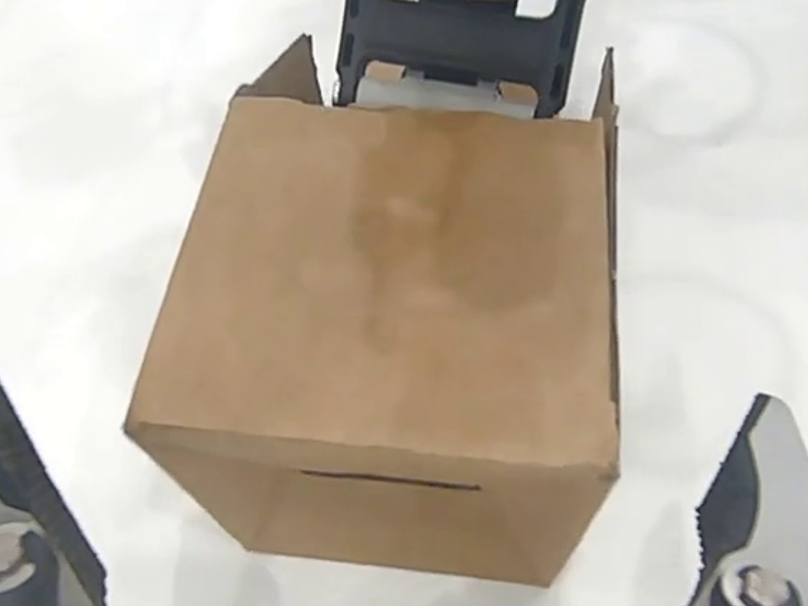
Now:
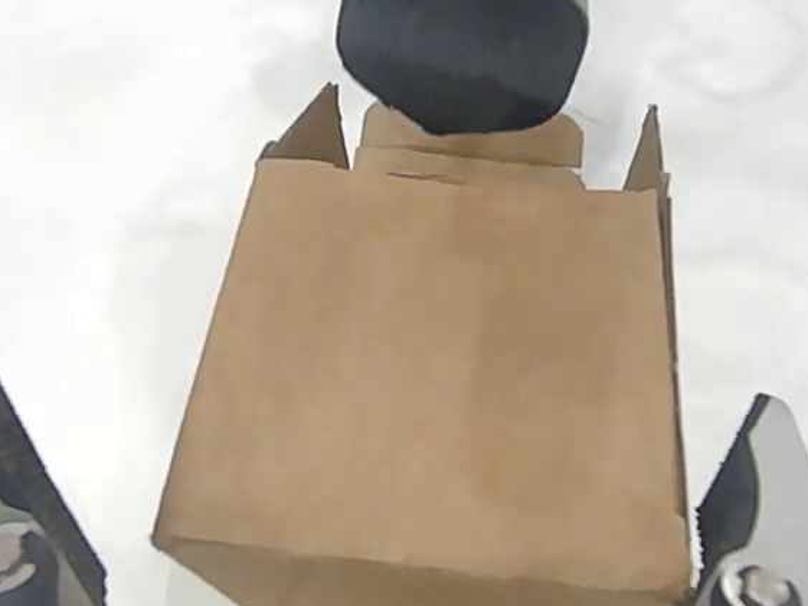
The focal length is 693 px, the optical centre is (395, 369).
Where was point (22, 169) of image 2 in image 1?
[7, 156]
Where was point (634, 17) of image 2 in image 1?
out of view
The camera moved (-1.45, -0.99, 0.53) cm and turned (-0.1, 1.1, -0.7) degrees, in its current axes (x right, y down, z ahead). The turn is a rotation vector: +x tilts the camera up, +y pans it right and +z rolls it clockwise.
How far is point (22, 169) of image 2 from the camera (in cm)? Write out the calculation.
Match in image 1: (7, 156)
Lens distortion: too large to triangulate
Depth by eye ~ 25.3 cm
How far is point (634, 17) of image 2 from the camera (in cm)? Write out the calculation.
Match in image 1: out of view, so can't triangulate
Depth by eye ~ 28.5 cm
